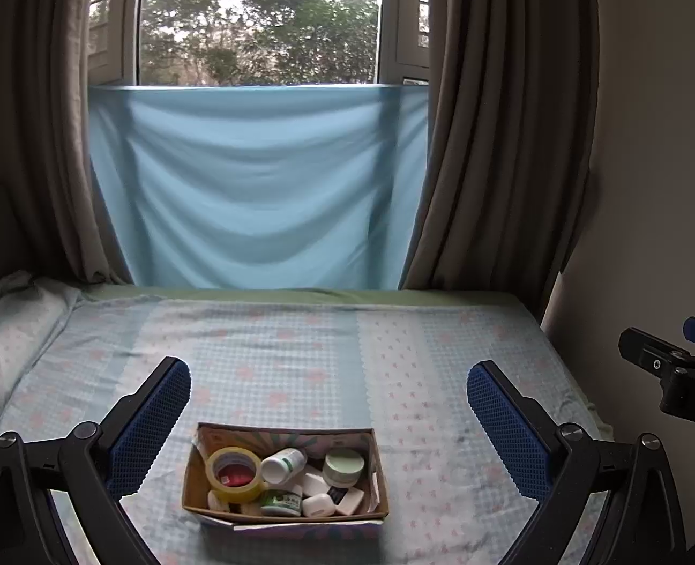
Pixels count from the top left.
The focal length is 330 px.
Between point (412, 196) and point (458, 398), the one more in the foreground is point (458, 398).
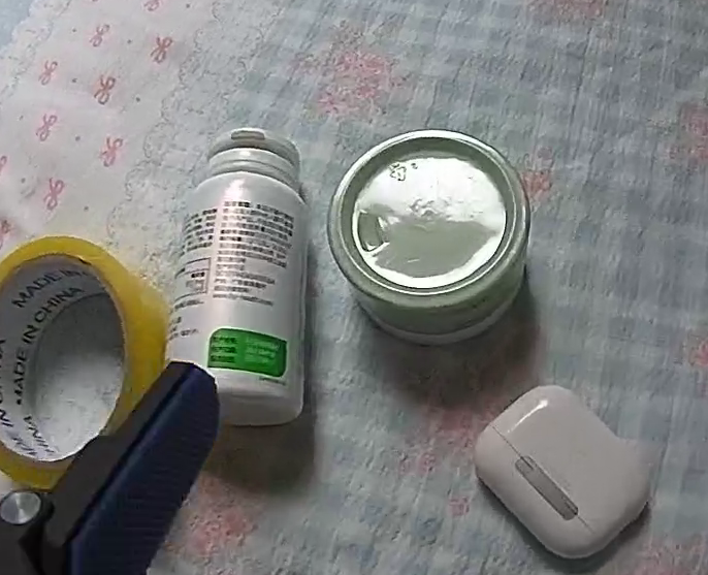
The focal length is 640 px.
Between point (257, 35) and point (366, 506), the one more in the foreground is point (366, 506).
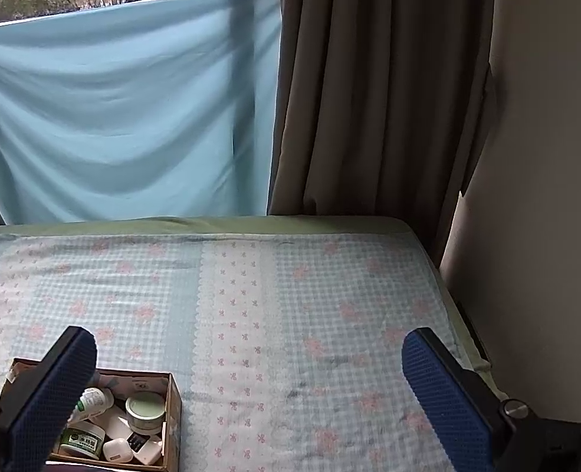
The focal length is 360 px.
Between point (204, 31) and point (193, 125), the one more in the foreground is point (204, 31).
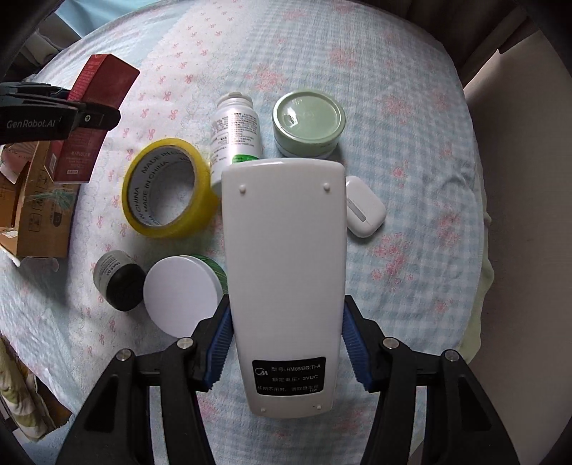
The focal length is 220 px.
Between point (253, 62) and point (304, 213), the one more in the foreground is point (304, 213).
